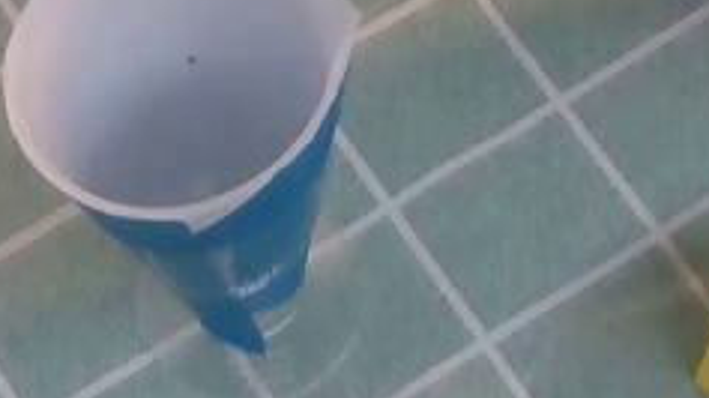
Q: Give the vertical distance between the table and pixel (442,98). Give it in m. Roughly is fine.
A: It's 0.00 m up.
